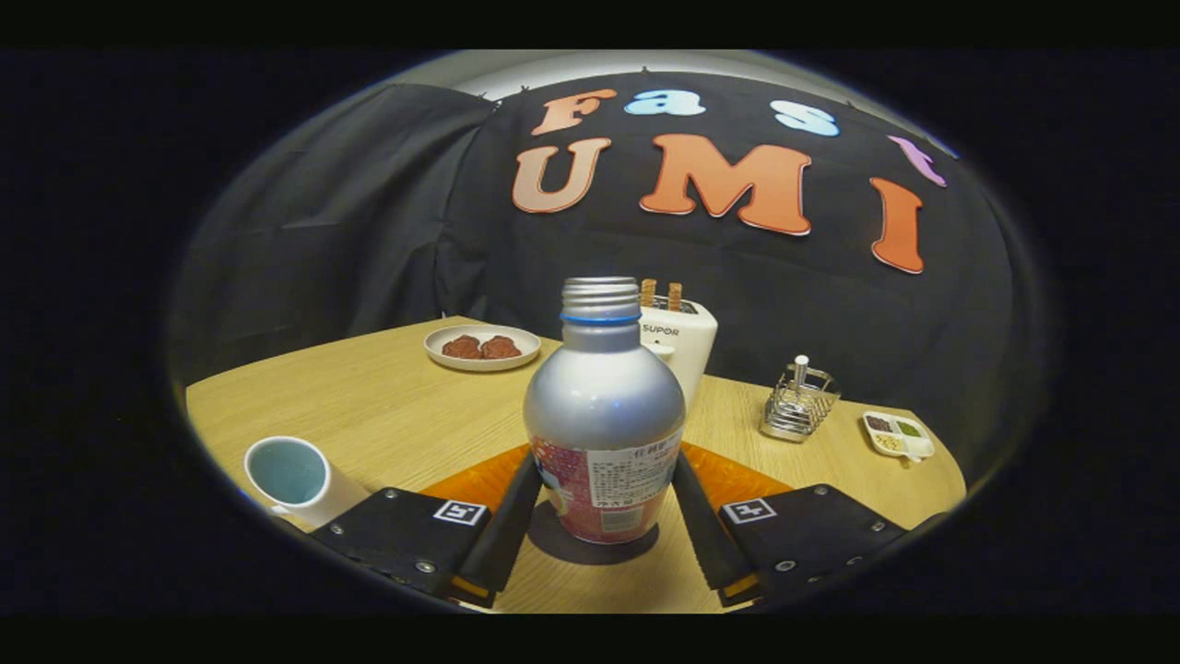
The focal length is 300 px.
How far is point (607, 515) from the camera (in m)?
0.115
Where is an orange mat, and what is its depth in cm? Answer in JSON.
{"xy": [737, 480], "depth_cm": 9.9}
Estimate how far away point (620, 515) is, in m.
0.116
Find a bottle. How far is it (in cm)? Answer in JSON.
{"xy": [604, 415], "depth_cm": 9.6}
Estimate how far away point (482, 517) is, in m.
0.072
